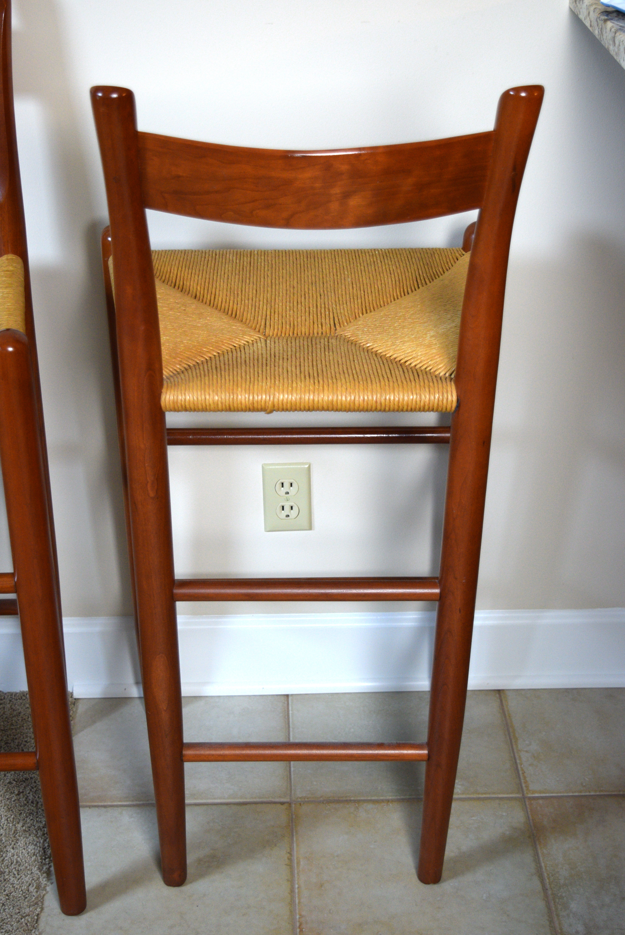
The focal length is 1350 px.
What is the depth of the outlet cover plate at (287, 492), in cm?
198.4
